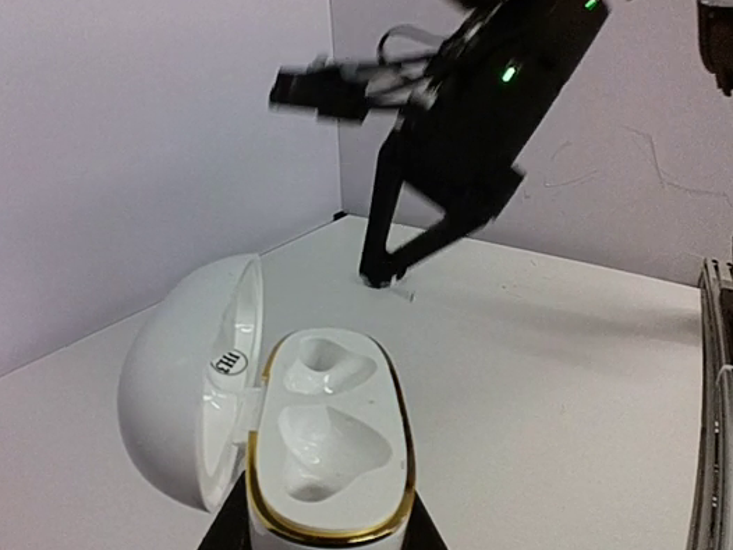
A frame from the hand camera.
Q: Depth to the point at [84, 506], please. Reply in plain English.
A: The photo places the point at [84, 506] at a depth of 12.6 inches.
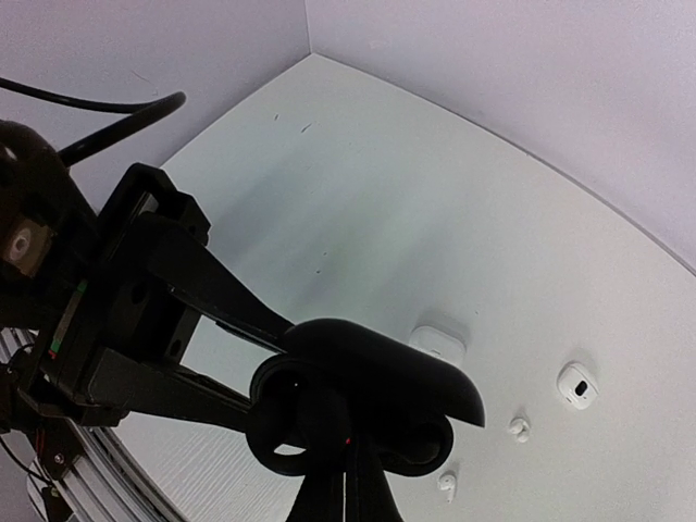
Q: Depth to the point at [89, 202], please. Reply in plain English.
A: The photo places the point at [89, 202] at a depth of 19.7 inches.
